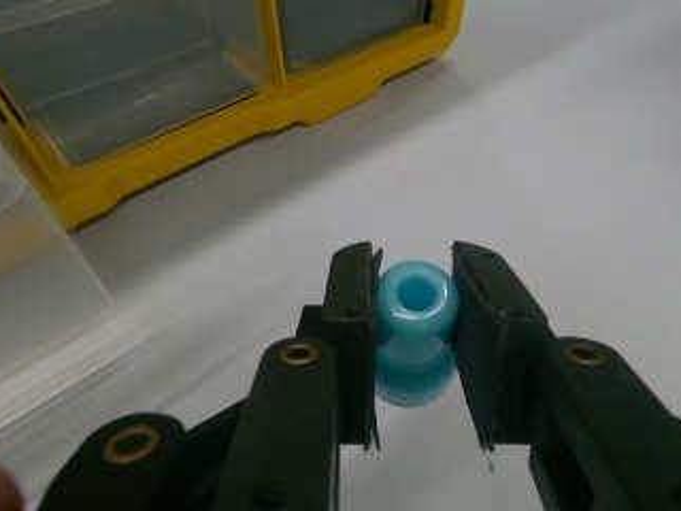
> Depth to the spot at pixel (88, 254), please.
0.216m
> Depth to the spot at pixel (286, 394), please.
0.063m
> Depth to the spot at pixel (605, 392), please.
0.060m
> Depth to the spot at pixel (96, 147), please.
0.212m
> Depth to the spot at pixel (347, 320), please.
0.077m
> Depth to the spot at pixel (47, 365), please.
0.182m
> how far away is the spot at pixel (547, 405) from the camera in this shot
0.069m
> Please estimate how far the spot at pixel (96, 147) lies from the spot at pixel (347, 320).
0.183m
